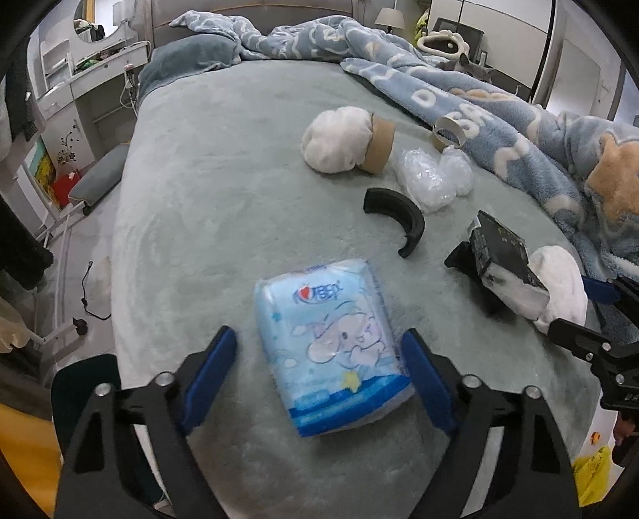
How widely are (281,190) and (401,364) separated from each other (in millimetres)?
144

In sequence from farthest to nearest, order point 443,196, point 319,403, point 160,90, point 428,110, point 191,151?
point 160,90 → point 428,110 → point 191,151 → point 443,196 → point 319,403

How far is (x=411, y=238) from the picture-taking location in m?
0.140

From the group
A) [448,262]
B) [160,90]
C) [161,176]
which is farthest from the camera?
[160,90]

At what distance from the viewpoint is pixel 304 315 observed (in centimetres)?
10.0

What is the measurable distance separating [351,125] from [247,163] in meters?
0.099

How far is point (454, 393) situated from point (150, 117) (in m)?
0.564

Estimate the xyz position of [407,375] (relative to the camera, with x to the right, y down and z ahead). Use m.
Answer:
(0.038, 0.046, 0.091)

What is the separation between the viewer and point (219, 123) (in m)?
0.264

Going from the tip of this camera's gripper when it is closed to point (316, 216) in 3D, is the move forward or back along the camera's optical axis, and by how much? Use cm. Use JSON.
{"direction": "forward", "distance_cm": 3.3}

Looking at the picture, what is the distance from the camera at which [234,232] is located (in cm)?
15.1

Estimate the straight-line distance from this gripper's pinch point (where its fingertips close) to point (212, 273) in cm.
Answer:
6.8

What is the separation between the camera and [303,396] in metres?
0.083

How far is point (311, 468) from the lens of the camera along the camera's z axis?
0.256 ft

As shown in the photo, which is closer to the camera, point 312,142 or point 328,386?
point 328,386

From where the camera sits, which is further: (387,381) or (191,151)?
(191,151)

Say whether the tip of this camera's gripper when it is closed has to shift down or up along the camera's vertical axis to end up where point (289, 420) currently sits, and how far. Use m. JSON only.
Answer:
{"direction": "down", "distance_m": 0.033}

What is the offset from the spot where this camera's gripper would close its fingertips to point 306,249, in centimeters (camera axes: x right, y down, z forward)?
(-0.6, -4.4, 1.5)

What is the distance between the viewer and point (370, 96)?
368 millimetres

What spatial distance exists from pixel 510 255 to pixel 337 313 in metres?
0.101

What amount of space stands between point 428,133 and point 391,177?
137mm

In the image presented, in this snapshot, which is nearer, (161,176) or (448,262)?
(448,262)

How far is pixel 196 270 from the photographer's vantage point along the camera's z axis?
0.440 feet

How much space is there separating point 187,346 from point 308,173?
0.157 m

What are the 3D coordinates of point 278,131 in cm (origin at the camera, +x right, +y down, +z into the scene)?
(-4.4, -14.8, 24.4)

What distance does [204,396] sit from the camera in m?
0.072

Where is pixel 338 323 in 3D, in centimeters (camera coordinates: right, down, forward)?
(0.8, 2.4, 9.9)
